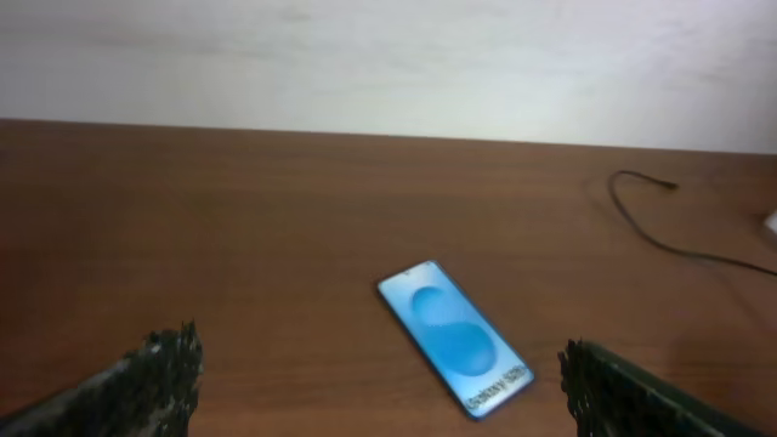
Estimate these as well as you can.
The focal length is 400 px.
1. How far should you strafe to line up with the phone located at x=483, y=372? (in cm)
8.4 cm to the right
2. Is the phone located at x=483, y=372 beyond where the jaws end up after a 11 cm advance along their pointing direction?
yes
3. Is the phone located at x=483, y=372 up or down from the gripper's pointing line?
down
